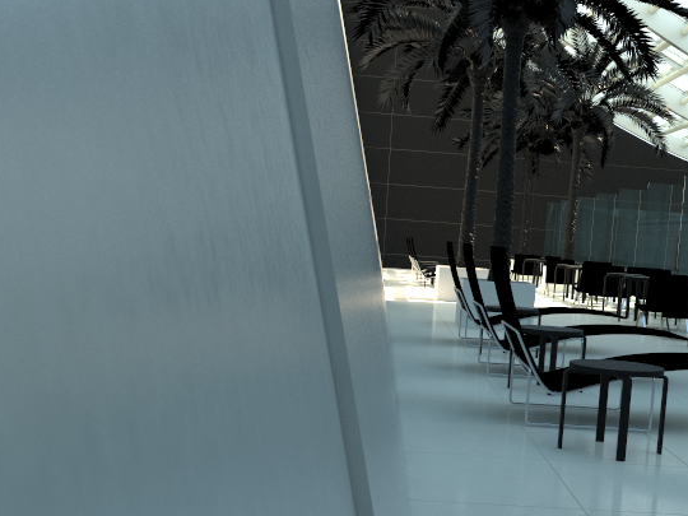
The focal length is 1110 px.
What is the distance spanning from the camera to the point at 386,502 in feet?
5.89

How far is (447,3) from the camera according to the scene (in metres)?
21.8

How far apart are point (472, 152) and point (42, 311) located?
21.3 meters

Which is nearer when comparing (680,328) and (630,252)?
(680,328)

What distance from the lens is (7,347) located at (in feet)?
0.74

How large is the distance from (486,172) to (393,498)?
38.3 metres

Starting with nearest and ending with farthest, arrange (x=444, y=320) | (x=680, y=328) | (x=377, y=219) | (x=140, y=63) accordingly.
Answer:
1. (x=140, y=63)
2. (x=444, y=320)
3. (x=680, y=328)
4. (x=377, y=219)

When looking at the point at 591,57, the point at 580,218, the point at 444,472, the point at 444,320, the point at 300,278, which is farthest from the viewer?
the point at 580,218

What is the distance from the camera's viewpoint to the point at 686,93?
3335cm

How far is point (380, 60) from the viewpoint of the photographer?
40140 mm

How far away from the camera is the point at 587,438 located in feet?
22.2

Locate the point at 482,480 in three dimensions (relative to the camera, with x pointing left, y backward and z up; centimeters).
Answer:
(-68, -539, -110)

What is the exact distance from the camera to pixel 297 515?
0.67 m

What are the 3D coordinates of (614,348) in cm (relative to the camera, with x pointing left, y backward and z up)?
(-328, -1324, -109)

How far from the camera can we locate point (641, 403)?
27.9 feet

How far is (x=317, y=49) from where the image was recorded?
2066mm

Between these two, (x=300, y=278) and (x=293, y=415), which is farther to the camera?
(x=300, y=278)

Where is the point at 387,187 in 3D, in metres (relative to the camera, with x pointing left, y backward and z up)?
(-1.60, -40.27, 2.47)

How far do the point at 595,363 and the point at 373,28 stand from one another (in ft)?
31.1

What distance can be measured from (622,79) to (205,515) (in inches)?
1131

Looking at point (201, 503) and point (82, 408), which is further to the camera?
point (201, 503)

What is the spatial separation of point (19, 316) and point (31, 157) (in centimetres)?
5

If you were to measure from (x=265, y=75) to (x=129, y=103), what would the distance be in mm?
624
